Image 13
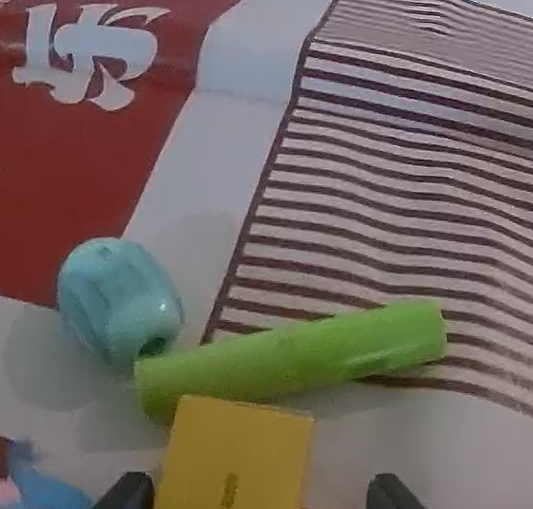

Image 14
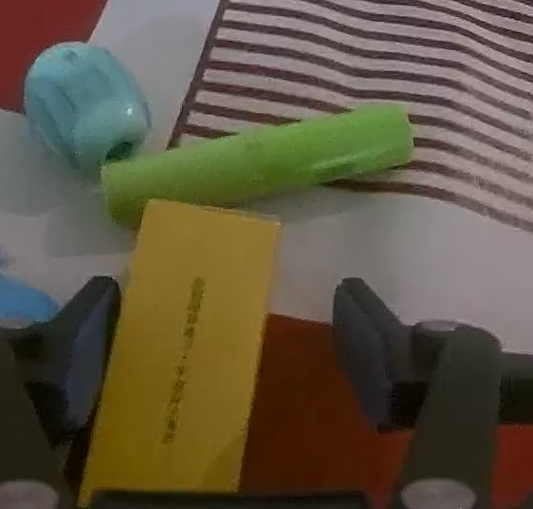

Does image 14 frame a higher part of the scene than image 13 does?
No
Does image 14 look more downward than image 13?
Yes
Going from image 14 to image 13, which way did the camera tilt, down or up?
Up
